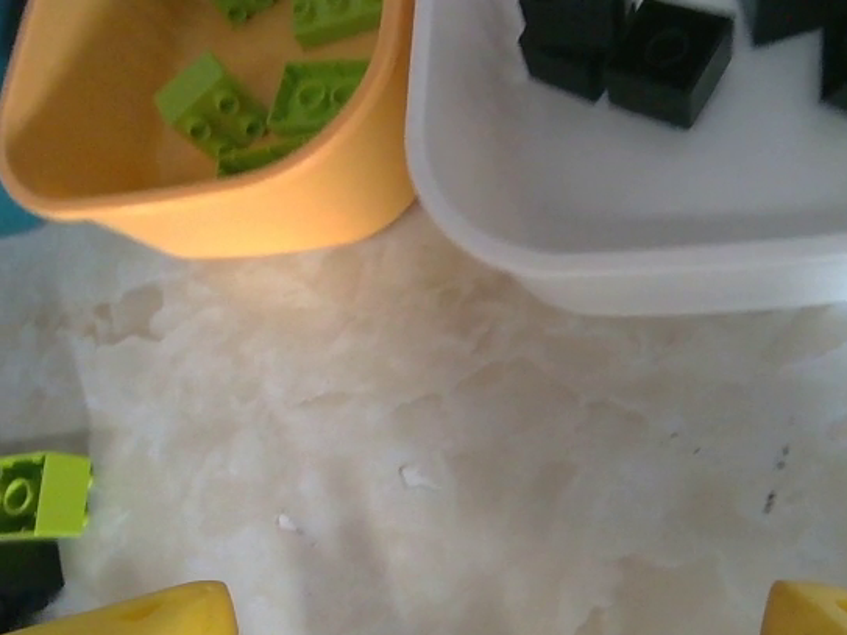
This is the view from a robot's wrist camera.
Question: Suppose the right side of the image were blacked out. Would the part of the white tray near (785, 203) be hidden?
(A) no
(B) yes
Answer: B

Question: Which way does the white tray near (785, 203) travel if it's shoved inward, toward the photo's middle, left or right?
(A) left
(B) right
Answer: A

